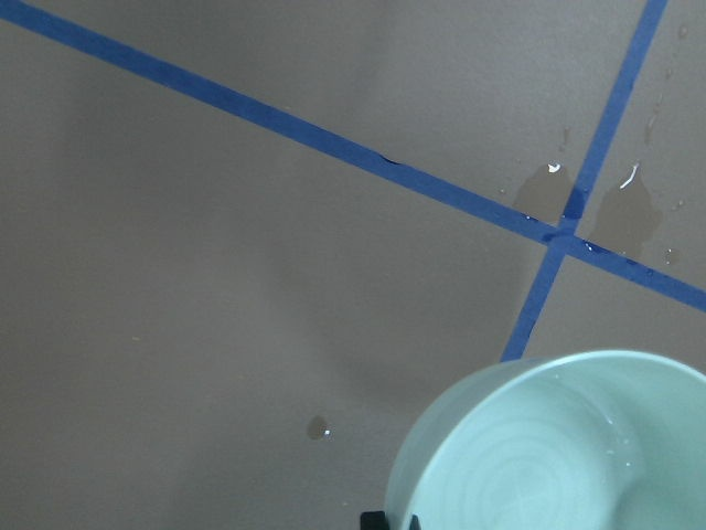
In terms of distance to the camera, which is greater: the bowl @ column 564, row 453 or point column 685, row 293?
point column 685, row 293
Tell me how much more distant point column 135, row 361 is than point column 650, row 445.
38 millimetres
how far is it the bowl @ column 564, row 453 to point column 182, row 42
241 millimetres
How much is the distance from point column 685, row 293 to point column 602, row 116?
102 millimetres
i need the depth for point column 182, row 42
227 millimetres
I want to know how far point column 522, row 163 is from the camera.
250 millimetres
